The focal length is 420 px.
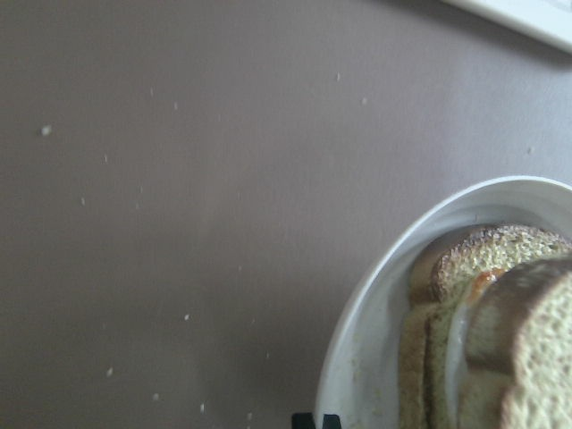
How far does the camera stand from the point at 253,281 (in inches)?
8.62

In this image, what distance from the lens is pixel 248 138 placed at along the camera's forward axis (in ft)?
0.735

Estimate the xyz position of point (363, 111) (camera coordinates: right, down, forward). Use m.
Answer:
(0.046, -0.063, 0.246)

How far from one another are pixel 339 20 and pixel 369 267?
147mm

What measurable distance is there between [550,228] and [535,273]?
57 millimetres

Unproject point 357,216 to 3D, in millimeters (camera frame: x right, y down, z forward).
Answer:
(41, 0, 241)

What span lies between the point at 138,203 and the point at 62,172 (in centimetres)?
3.7

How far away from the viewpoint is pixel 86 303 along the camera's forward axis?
0.194 metres

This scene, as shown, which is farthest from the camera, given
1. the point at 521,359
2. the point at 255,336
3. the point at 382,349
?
the point at 255,336

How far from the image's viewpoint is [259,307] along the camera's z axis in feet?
0.719

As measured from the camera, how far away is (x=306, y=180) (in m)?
0.233

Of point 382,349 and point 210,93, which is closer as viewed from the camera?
point 382,349

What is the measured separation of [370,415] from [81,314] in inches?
5.37

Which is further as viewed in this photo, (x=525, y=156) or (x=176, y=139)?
(x=525, y=156)

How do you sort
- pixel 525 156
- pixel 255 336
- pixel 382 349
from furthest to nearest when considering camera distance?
pixel 525 156
pixel 255 336
pixel 382 349

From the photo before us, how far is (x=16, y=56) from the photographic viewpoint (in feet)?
0.633

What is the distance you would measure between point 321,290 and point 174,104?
126 millimetres

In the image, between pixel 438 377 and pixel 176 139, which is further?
pixel 176 139

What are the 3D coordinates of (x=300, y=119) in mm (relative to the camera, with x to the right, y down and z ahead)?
(8, -55, 234)

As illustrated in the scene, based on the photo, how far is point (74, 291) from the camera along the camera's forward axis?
0.193m

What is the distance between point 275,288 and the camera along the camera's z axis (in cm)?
22.3

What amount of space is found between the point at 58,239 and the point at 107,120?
61 millimetres

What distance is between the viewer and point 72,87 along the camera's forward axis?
0.199 meters
